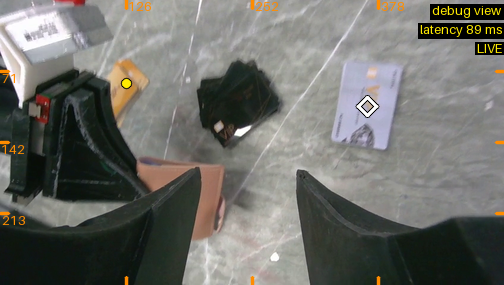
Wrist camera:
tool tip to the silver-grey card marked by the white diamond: 17.3 centimetres
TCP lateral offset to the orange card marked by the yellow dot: left by 17.7 centimetres
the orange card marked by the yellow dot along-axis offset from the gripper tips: 21.2 centimetres
